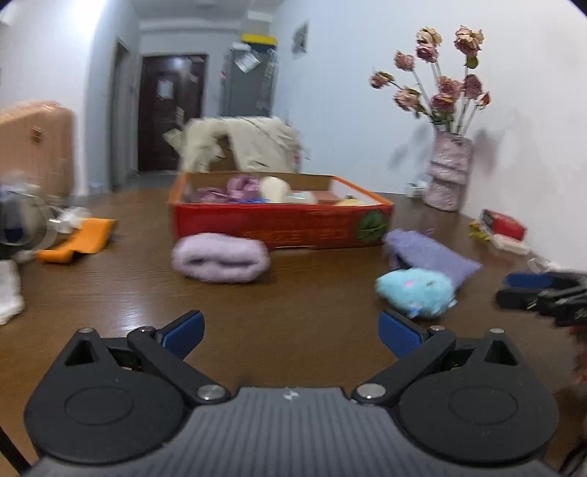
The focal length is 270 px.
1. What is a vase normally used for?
Holding flowers
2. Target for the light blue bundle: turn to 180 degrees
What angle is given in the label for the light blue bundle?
The label gives an angle of 180 degrees.
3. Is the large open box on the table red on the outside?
Yes, the outside of the large open box is red.
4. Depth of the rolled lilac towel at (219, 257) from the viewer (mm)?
289 millimeters.
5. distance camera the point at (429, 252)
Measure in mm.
361 millimeters.
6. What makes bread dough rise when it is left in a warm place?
Yeast
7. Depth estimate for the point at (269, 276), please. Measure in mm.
324 millimeters.
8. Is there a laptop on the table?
No, there isn't.
